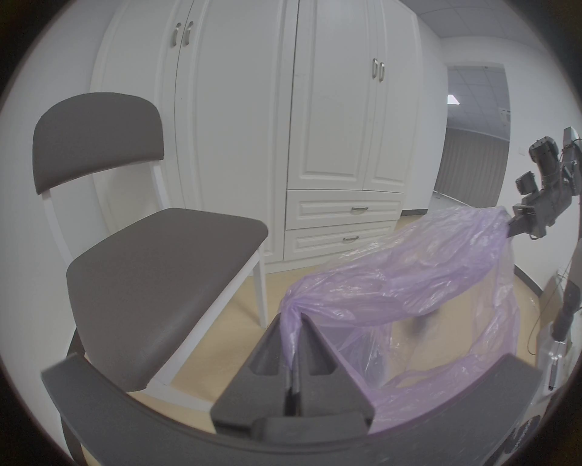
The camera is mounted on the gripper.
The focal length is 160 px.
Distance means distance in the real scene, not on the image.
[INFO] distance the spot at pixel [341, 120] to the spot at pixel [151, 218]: 74.7 centimeters
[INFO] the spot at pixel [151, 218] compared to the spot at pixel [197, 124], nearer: the spot at pixel [151, 218]
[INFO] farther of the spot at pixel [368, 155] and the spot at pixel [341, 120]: the spot at pixel [368, 155]
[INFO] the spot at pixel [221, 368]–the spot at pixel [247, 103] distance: 88.0 centimeters
